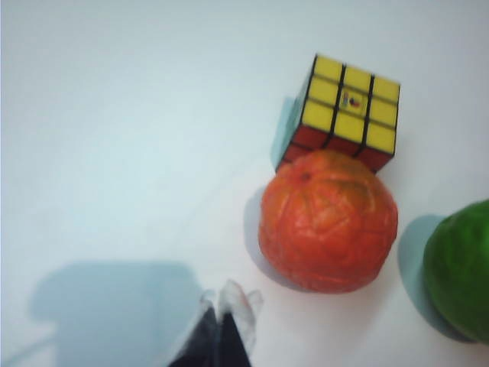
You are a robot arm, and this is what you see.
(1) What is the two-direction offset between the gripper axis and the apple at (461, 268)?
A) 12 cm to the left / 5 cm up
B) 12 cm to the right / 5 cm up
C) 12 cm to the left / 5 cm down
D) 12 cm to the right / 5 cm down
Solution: D)
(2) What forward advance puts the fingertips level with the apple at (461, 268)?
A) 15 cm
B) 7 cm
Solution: B)
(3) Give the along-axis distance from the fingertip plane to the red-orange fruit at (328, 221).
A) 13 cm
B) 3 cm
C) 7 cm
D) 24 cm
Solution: C)
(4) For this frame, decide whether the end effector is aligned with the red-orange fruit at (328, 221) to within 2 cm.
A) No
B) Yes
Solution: A)
